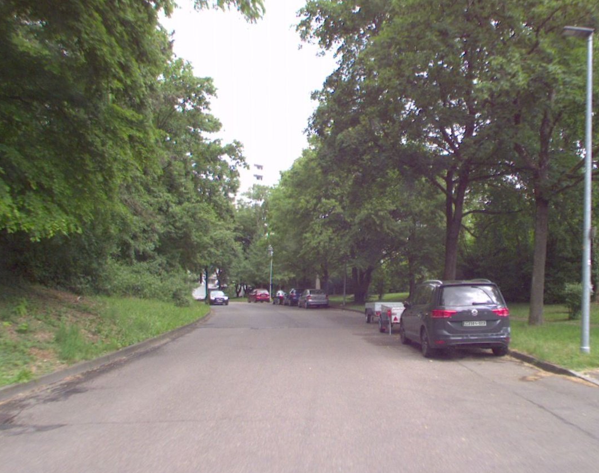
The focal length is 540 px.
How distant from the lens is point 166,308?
24853 mm

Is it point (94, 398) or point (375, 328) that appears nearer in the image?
point (94, 398)

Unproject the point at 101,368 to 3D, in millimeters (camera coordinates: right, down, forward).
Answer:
(-3837, 2593, 10951)

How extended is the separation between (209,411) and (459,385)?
3746 millimetres

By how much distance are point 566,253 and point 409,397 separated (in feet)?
94.8

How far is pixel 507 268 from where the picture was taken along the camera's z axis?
3632 centimetres

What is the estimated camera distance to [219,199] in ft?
121

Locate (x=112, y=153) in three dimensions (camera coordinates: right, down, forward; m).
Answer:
(-4.04, -1.75, 12.60)

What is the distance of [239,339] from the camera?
53.3 ft

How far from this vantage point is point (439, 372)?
9.15 m

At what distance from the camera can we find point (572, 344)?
10504 millimetres

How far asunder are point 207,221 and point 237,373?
23.5m

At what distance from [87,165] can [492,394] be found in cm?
1124

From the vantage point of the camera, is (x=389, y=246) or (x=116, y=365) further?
(x=389, y=246)

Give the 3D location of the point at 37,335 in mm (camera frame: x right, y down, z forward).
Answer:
(-5444, 2078, 11876)

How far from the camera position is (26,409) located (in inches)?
289

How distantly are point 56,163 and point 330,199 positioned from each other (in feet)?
94.0

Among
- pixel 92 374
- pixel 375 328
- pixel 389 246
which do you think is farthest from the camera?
pixel 389 246

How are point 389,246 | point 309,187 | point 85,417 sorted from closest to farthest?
point 85,417 → point 389,246 → point 309,187

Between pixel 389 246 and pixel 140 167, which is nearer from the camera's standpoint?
pixel 140 167

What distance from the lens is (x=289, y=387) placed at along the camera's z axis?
26.6 ft

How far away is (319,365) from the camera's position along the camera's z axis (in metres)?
10.4

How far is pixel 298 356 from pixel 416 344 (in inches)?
138
